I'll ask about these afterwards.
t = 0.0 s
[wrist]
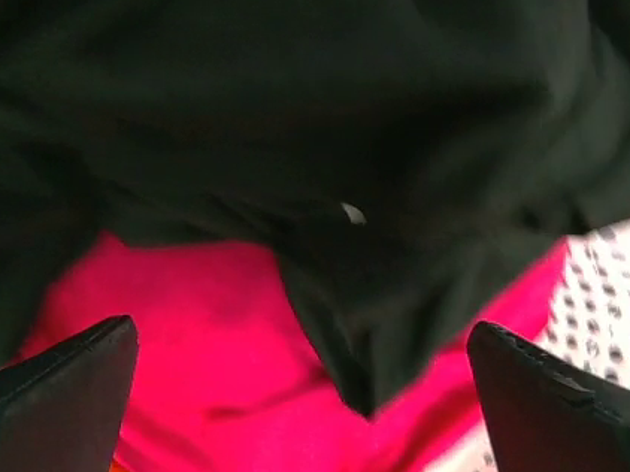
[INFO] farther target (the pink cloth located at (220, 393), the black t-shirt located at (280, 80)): pink cloth
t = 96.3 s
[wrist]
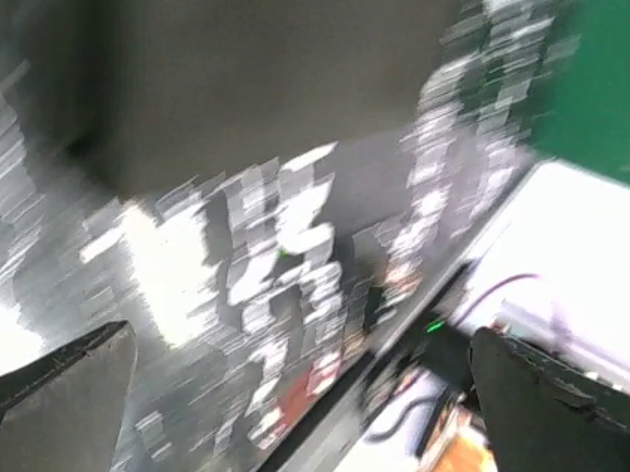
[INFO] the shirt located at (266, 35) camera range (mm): 188
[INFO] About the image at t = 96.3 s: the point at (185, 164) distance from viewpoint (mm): 185
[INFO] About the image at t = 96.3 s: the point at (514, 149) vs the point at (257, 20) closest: point at (257, 20)
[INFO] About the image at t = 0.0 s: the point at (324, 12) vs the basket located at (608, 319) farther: basket located at (608, 319)
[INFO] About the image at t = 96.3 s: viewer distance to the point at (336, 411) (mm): 484
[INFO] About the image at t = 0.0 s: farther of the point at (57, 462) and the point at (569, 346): point at (569, 346)
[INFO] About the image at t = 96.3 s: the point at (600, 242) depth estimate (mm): 770
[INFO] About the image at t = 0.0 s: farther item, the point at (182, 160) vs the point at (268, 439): point at (268, 439)
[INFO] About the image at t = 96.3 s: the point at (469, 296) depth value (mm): 676
